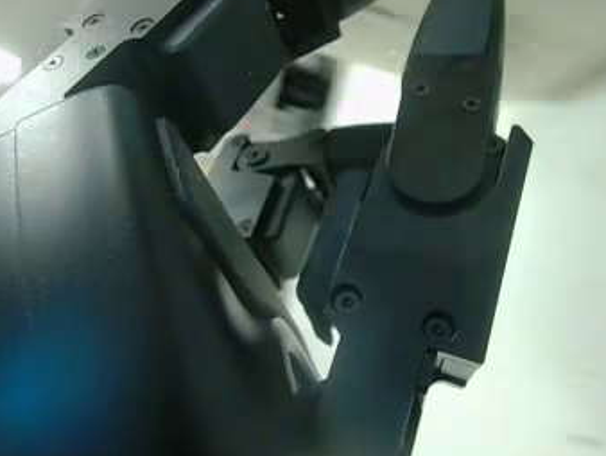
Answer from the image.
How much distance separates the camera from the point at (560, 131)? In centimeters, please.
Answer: Roughly 18.3 cm.
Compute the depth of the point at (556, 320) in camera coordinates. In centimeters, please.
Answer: Depth: 17.0 cm.
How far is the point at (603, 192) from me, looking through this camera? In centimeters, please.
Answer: Around 15.5 cm.
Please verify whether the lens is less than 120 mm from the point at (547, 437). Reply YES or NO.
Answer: NO
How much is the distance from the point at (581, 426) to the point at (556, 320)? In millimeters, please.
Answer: About 34 mm, straight-line.
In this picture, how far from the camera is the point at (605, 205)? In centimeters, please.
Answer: Looks like 15.3 cm.
